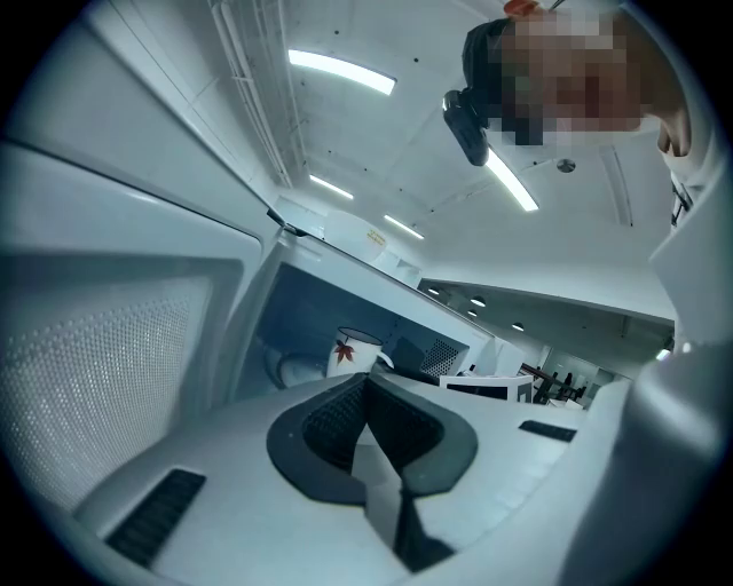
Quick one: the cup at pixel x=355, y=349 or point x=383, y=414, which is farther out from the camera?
the cup at pixel x=355, y=349
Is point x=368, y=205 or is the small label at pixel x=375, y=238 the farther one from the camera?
point x=368, y=205
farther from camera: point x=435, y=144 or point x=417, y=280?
point x=417, y=280
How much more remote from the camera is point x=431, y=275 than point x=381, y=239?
approx. 4.77 meters
